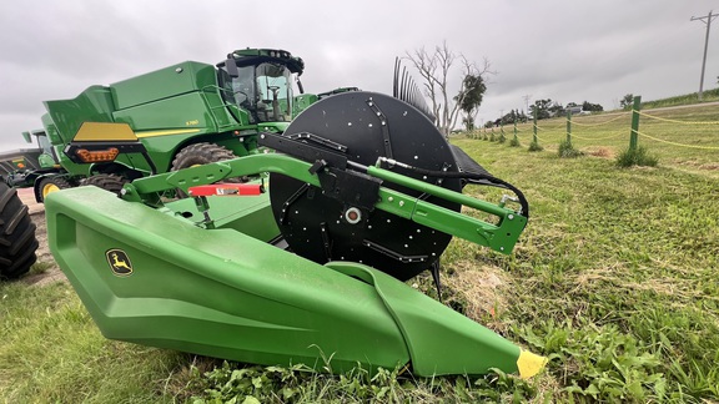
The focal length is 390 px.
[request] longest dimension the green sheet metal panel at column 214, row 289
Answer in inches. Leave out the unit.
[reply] 87.6
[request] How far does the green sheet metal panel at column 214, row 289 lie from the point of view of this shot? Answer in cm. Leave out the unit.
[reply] 228.9
